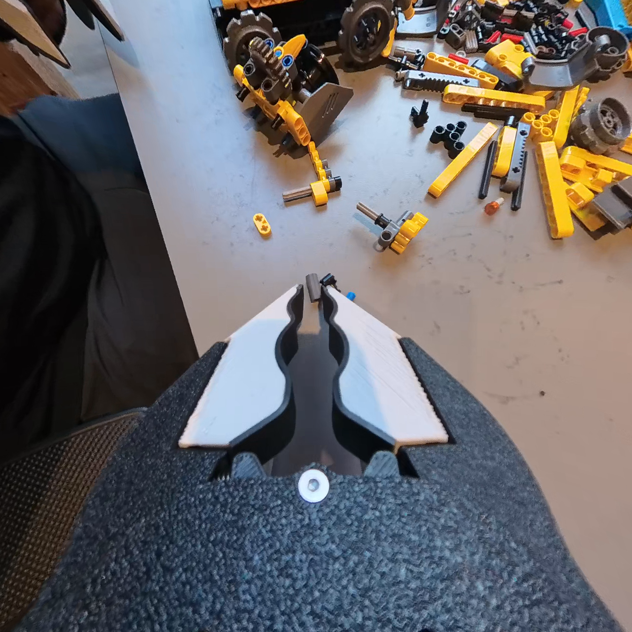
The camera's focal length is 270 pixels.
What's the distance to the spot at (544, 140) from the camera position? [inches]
7.2 in.
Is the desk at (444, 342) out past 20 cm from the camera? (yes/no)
No.
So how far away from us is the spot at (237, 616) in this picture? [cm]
3.7 cm.
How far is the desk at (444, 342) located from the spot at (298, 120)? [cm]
15.7 cm.
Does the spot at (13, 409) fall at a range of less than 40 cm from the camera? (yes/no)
Yes.
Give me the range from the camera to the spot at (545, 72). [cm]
18.9 cm.
